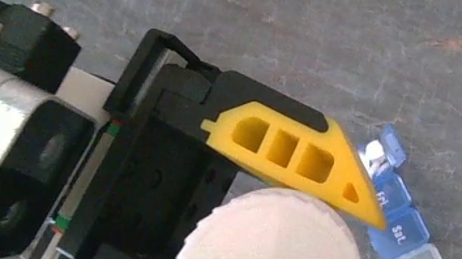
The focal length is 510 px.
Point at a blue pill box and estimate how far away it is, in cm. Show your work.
Location: (405, 232)
Edges: (373, 246), (423, 221)
Apparent span = √((423 - 373)² + (246 - 221)²) = 56 px
Physical span ≈ 4.1 cm
Distance = focal length × physical span / apparent span = 510 × 4.1 / 56 = 37.3 cm
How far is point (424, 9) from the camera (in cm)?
40.5
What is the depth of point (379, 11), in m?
0.416
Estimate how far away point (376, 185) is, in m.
0.380
